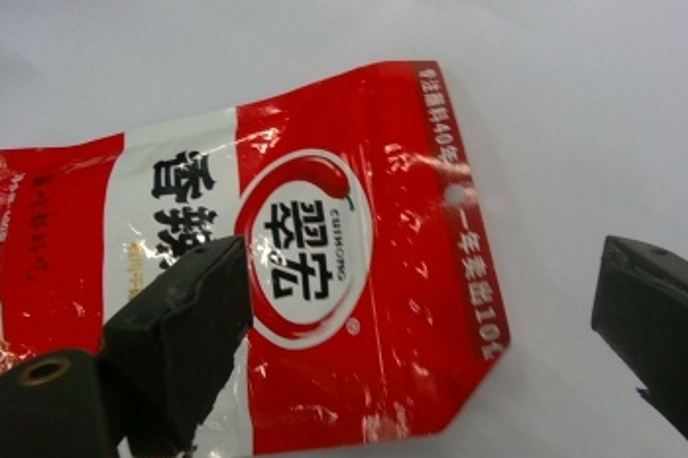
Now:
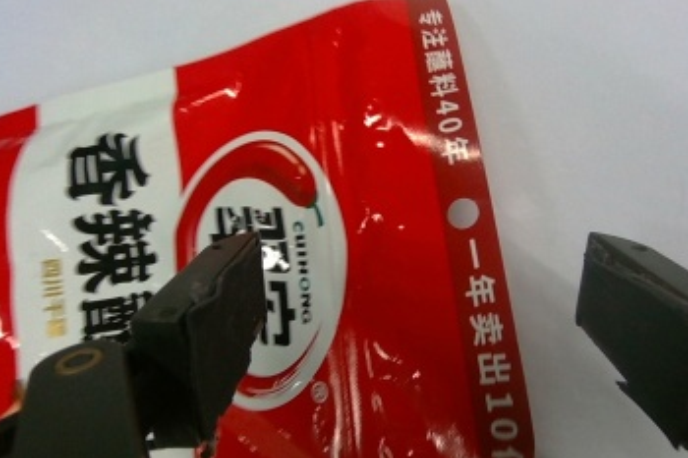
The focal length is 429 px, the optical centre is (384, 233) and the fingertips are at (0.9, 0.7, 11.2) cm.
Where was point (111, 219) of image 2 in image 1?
[183, 214]
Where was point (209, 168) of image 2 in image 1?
[263, 176]
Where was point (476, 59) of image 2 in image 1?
[460, 101]
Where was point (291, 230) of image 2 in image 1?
[329, 216]
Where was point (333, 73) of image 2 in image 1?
[359, 110]
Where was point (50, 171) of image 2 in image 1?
[137, 178]
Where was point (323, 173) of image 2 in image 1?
[354, 176]
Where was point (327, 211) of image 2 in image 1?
[357, 201]
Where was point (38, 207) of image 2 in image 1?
[128, 203]
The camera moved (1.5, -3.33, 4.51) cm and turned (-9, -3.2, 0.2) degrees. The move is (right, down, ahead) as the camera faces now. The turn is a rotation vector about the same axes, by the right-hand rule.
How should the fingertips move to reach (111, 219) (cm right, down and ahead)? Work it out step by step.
Same point in image 1: (183, 214)
Lens distortion: small
Corrected for the turn = (183, 214) rotated by (9, 3.2, -0.2) degrees = (208, 147)
Shift in x = 208 - 111 = 97 px
Pixels from centre = 208 - 384 = -176 px
Depth = (focal length · move right - pixels from centre · move ahead) / shift = (429 · 1.5 - (-176) · 4.51) / 97 = (643.5 - (-793.76)) / 97 = 1437.26 / 97 = 14.8 cm
Right of the camera = (x - centre x) · depth / focal length = (111 - 384) · 14.8 / 429 = -9.4 cm
Down from the camera = (y - centre y) · depth / focal length = (219 - 233) · 14.8 / 429 = -0.5 cm
From the fingertips = (right, down, depth) - fingertips = (-9.4, -0.5, 14.8) - (0.9, 0.7, 11.2) = (-10.3, -1.2, 3.6) cm
If I closed now, would that point be between the fingertips? no
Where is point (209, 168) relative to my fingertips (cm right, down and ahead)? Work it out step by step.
Same point in image 1: (263, 176)
Lens distortion: small
Corrected for the turn = (263, 176) rotated by (9, 3.2, -0.2) degrees = (285, 107)
Shift in x = 285 - 209 = 76 px
Pixels from centre = 285 - 384 = -99 px
Depth = (focal length · move right - pixels from centre · move ahead) / shift = (429 · 1.5 - (-99) · 4.51) / 76 = (643.5 - (-446.49)) / 76 = 1089.99 / 76 = 14.3 cm
Right of the camera = (x - centre x) · depth / focal length = (209 - 384) · 14.3 / 429 = -5.8 cm
Down from the camera = (y - centre y) · depth / focal length = (168 - 233) · 14.3 / 429 = -2.2 cm
From the fingertips = (right, down, depth) - fingertips = (-5.8, -2.2, 14.3) - (0.9, 0.7, 11.2) = (-6.7, -2.9, 3.1) cm
If I closed now, would that point be between the fingertips? no
